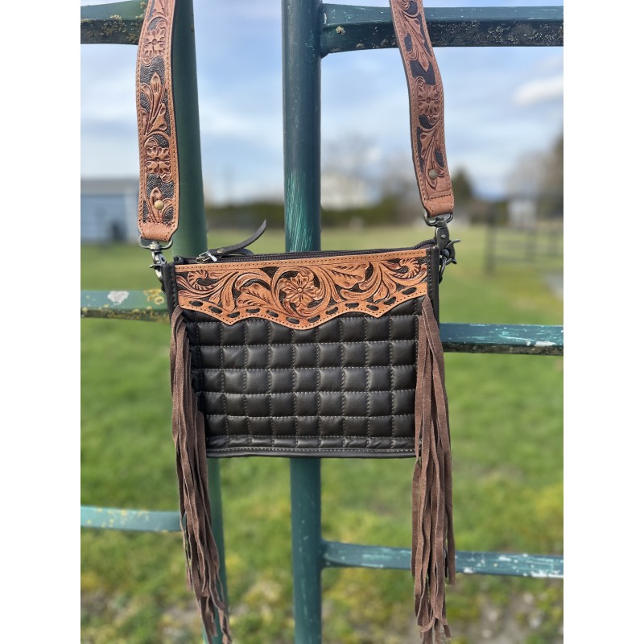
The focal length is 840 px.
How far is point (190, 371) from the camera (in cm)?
79.6
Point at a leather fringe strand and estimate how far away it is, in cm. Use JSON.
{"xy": [431, 485], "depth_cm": 76.8}
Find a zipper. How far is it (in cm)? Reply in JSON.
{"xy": [293, 256], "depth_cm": 76.4}
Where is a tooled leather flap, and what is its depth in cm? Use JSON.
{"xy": [303, 286], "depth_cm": 77.3}
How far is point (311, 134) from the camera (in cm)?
79.4
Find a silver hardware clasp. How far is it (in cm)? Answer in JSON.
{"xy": [155, 254], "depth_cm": 77.9}
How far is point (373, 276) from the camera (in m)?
0.764
